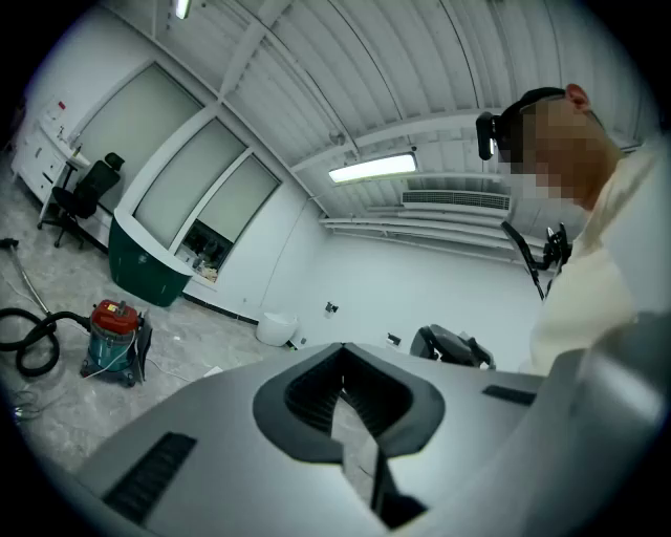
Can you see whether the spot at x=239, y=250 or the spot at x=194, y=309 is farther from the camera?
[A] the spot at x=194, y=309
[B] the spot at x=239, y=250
B
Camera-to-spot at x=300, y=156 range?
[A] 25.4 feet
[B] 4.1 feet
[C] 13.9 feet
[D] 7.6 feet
D
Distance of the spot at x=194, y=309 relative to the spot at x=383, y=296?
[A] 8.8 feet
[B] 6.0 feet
A
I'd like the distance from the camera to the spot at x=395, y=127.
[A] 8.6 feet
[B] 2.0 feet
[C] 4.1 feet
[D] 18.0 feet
C
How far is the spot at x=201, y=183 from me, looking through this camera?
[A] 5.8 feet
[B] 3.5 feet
A
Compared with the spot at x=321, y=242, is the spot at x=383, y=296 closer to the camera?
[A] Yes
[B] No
A
